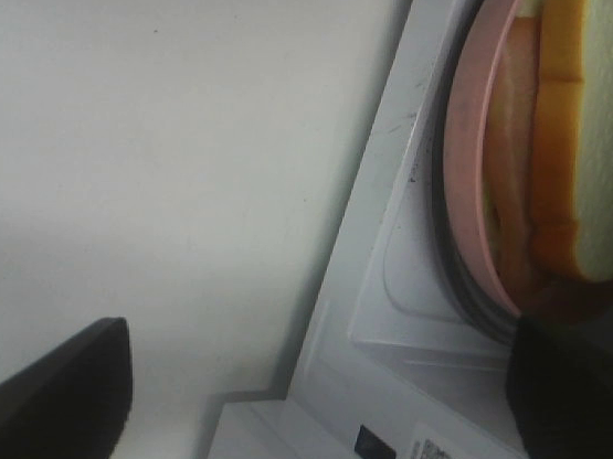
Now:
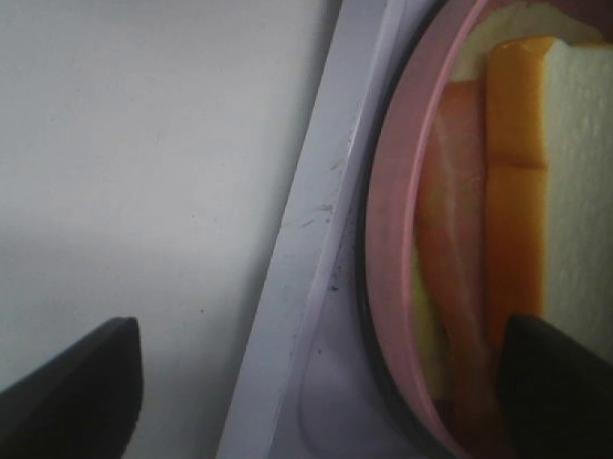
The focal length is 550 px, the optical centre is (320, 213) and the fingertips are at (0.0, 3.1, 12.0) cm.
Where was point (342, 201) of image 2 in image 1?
[424, 111]
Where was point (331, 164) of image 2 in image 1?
[416, 83]
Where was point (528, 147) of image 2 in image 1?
[570, 65]
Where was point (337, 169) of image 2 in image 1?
[421, 86]
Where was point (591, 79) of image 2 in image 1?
out of view
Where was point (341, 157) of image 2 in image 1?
[425, 77]
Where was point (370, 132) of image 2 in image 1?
[448, 58]
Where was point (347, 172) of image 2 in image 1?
[429, 88]
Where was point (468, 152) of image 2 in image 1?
[525, 72]
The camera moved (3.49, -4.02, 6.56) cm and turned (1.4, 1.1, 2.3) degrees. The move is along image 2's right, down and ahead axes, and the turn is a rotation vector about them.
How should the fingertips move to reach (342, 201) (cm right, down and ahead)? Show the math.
Match in image 1: (424, 111)
Lens distortion: small
With the camera's turn undone = (424, 111) rotated by (-1.4, -1.1, -2.3) degrees = (409, 121)
Shift in y = 121 − 201 = -80 px
Pixels from centre = 121 − 213 = -92 px
Depth = (focal length × move down − pixels from centre × move ahead) ÷ shift = (550 × (-4.02) − (-92) × 6.56) ÷ (-80) = (-2211 − (-603.52)) ÷ (-80) = -1607.48 ÷ (-80) = 20.1 cm
Right of the camera = (x − centre x) × depth ÷ focal length = (342 − 320) × 20.1 ÷ 550 = 0.8 cm
Down from the camera = (y − centre y) × depth ÷ focal length = (201 − 213) × 20.1 ÷ 550 = -0.4 cm
From the fingertips = (right, down, depth) − fingertips = (0.8, -0.4, 20.1) − (0.0, 3.1, 12.0) = (0.8, -3.5, 8.1) cm
Would closing now pinch that exact spot? no
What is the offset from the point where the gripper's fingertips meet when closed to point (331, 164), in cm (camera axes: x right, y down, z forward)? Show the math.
Match in image 1: (416, 83)
Lens distortion: small
With the camera's turn undone = (416, 83) rotated by (-1.4, -1.1, -2.3) degrees = (400, 94)
Shift in y = 94 − 164 = -70 px
Pixels from centre = 94 − 213 = -119 px
Depth = (focal length × move down − pixels from centre × move ahead) ÷ shift = (550 × (-4.02) − (-119) × 6.56) ÷ (-70) = (-2211 − (-780.64)) ÷ (-70) = -1430.36 ÷ (-70) = 20.4 cm
Right of the camera = (x − centre x) × depth ÷ focal length = (331 − 320) × 20.4 ÷ 550 = 0.4 cm
Down from the camera = (y − centre y) × depth ÷ focal length = (164 − 213) × 20.4 ÷ 550 = -1.8 cm
From the fingertips = (right, down, depth) − fingertips = (0.4, -1.8, 20.4) − (0.0, 3.1, 12.0) = (0.4, -4.9, 8.4) cm
Would closing now pinch that exact spot? no
